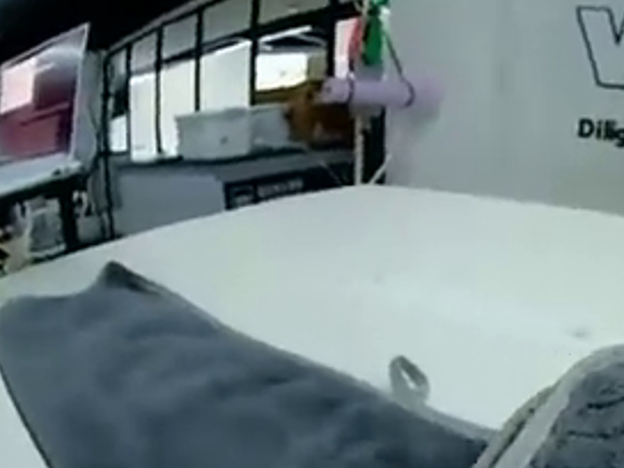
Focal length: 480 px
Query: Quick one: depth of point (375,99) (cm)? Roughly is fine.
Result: Maybe 232 centimetres.
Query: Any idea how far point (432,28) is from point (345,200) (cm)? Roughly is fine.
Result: It's about 204 centimetres.
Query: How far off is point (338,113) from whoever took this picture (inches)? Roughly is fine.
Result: Maybe 116 inches.
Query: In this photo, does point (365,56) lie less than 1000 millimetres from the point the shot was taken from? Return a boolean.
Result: False
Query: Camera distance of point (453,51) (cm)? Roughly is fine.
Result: 254 centimetres.
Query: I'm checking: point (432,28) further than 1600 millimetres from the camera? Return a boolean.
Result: True
